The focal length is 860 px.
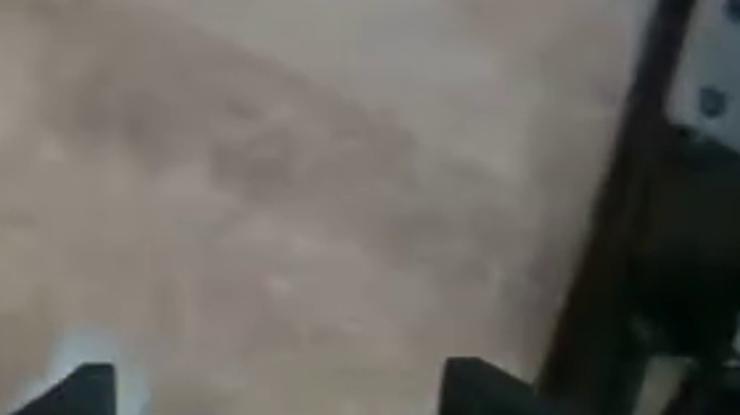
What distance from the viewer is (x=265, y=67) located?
237 mm

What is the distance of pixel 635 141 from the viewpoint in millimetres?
263

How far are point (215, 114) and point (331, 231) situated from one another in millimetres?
45

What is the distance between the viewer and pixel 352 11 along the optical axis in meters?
0.25

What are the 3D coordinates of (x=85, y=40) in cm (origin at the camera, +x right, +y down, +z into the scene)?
(-7.6, -4.5, 22.1)

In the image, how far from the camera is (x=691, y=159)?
9.50 inches

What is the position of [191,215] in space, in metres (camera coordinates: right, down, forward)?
(-0.048, 0.002, 0.226)

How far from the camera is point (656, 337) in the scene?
25.4cm

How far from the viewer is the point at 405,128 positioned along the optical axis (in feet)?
0.81

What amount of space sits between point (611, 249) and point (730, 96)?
0.05 meters

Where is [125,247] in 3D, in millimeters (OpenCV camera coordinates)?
(-65, 10, 219)

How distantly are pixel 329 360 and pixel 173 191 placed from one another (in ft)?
0.20

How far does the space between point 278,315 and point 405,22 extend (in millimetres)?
91

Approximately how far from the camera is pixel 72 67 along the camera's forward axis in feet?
0.72

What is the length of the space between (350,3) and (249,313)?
91 millimetres

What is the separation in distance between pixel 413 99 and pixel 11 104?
11.1 cm

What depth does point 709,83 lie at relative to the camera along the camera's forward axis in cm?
25.5

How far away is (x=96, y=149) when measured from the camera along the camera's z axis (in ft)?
0.72
